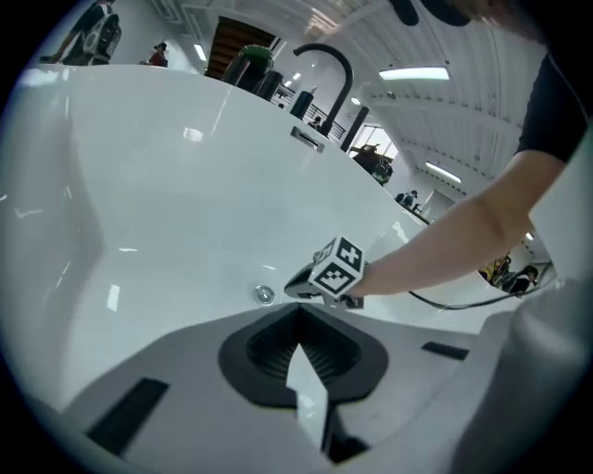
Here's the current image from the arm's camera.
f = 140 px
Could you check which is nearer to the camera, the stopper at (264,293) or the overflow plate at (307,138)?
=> It's the overflow plate.
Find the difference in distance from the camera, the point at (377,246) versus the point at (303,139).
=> By about 0.396 metres.
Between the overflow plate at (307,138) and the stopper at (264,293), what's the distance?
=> Just about 0.474 metres.
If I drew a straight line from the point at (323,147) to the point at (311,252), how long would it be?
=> Roughly 0.365 metres.
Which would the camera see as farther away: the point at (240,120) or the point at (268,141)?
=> Looks like the point at (268,141).
